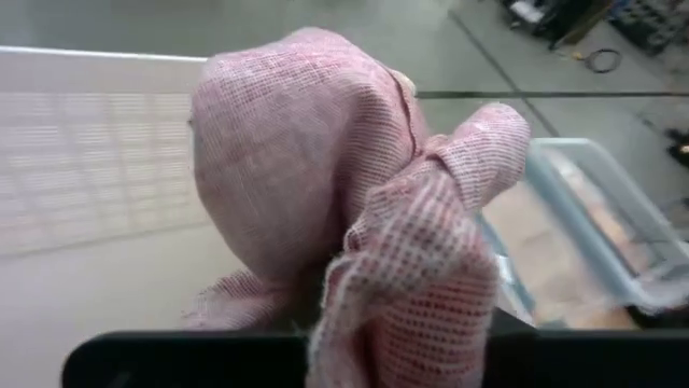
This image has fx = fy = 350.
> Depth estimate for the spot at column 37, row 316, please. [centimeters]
25.2cm
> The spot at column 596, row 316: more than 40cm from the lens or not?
yes
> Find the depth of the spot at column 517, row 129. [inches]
3.2in
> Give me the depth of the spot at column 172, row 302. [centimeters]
29.9cm
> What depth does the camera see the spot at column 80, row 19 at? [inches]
68.6in
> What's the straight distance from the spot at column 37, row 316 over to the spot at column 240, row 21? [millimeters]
2333mm
